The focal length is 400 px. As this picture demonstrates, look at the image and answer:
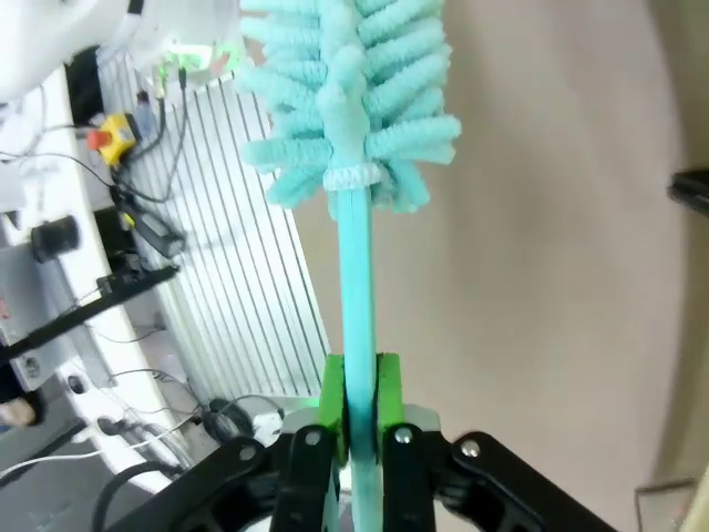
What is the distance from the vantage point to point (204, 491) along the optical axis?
8.0 cm

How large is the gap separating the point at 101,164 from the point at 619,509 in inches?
43.51

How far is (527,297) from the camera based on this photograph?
1.235 ft

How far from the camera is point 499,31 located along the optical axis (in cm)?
30.4

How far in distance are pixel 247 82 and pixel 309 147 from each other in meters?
0.03

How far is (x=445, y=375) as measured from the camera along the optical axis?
44.1 cm

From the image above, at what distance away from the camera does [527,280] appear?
371mm

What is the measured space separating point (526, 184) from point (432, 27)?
0.28 meters

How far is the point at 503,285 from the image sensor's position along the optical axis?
38.2 cm

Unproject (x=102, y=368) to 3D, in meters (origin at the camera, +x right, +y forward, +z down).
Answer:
(-0.620, 0.834, 0.235)

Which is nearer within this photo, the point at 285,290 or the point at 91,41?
the point at 91,41

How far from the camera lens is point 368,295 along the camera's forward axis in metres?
0.12

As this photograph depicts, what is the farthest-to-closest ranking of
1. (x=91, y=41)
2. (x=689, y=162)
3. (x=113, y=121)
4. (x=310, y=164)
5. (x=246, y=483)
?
1. (x=113, y=121)
2. (x=91, y=41)
3. (x=689, y=162)
4. (x=310, y=164)
5. (x=246, y=483)

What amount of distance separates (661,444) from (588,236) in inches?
11.40

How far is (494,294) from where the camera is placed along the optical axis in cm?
38.9

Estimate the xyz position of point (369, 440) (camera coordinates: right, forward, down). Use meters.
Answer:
(0.005, 0.124, 0.055)

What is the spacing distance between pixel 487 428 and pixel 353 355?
0.40 meters

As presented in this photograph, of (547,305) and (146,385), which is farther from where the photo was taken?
(146,385)

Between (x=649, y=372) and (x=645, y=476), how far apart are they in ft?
0.55

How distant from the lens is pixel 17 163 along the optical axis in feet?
2.27

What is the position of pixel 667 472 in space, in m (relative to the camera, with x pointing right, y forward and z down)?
(0.405, 0.358, 0.259)

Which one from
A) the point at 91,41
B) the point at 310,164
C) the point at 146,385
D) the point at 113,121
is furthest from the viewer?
the point at 146,385

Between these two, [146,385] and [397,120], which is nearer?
[397,120]
